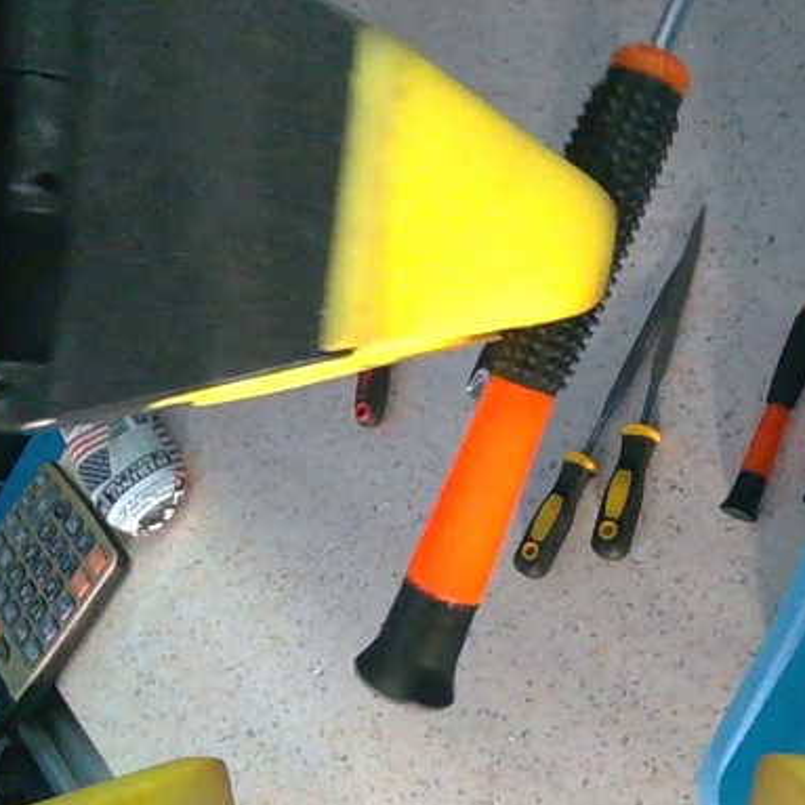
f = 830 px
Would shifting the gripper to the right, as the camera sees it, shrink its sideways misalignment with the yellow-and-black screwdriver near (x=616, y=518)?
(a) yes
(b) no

a

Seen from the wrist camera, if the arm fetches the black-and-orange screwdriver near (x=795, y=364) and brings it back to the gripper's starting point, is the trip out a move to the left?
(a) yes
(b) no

b

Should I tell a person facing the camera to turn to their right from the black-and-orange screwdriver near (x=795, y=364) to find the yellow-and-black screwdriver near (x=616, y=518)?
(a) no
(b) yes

b

